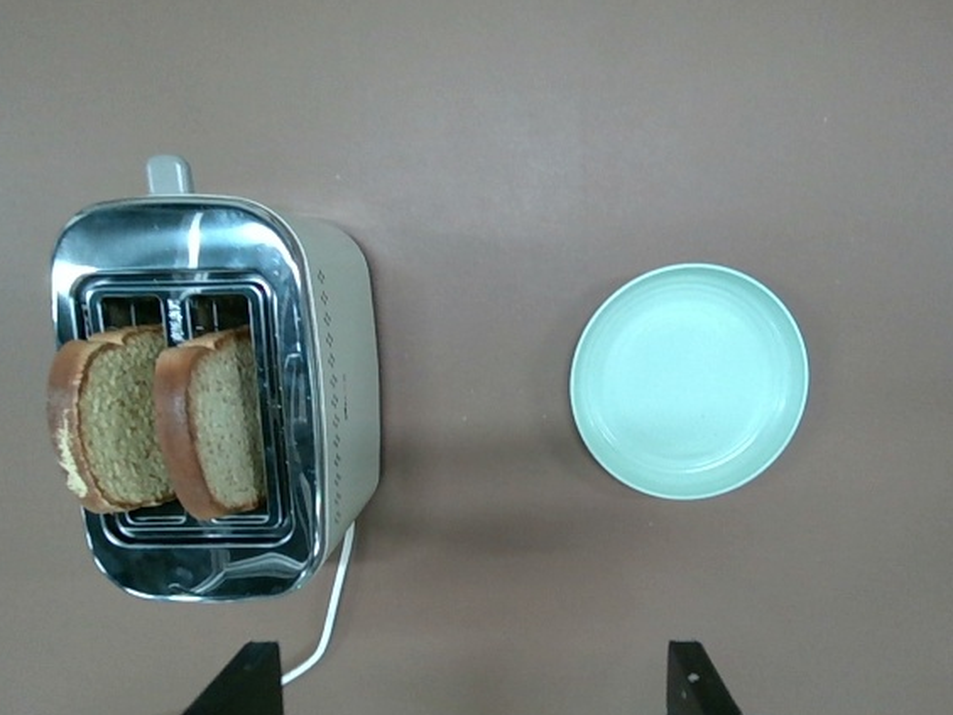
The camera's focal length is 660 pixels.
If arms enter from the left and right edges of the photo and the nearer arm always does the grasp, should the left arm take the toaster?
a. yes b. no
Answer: a
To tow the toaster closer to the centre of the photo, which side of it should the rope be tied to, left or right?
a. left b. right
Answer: b
